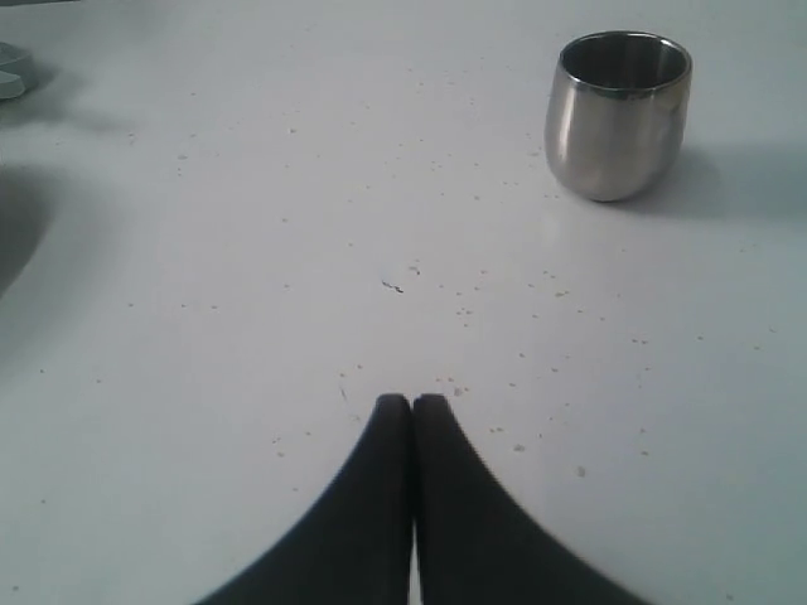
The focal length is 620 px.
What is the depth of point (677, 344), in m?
0.286
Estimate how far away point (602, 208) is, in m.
0.358
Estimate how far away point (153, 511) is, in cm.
24.7
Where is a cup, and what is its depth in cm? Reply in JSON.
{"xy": [615, 114], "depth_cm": 31.5}
